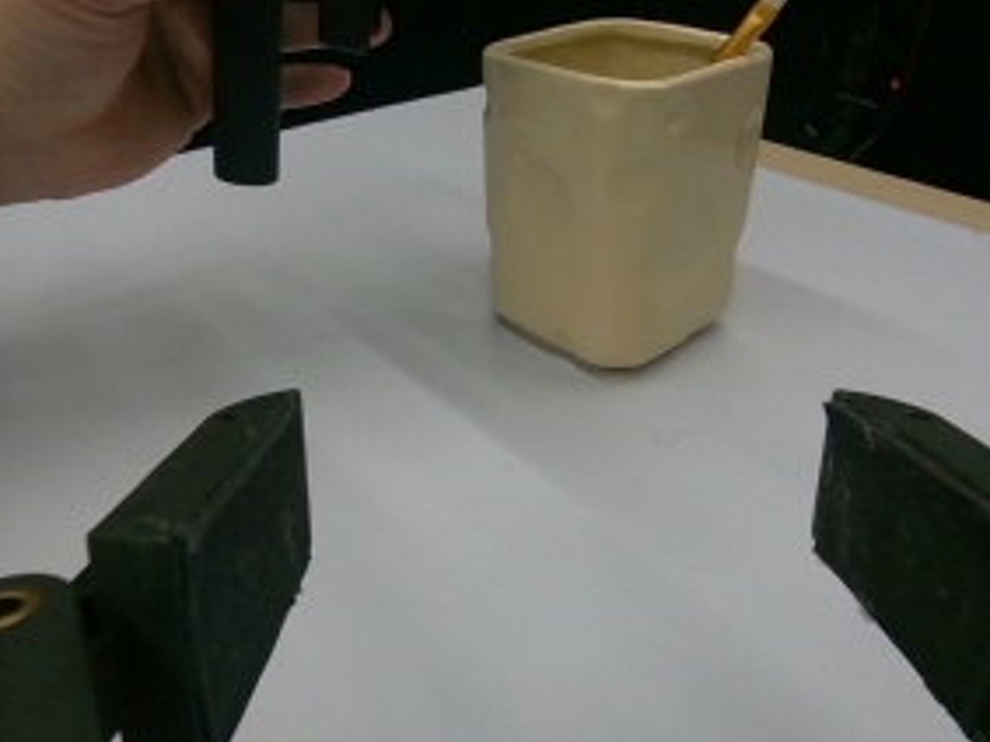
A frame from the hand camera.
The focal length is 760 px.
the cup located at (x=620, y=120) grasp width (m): 0.10
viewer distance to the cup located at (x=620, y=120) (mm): 230
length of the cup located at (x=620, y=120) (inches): 5
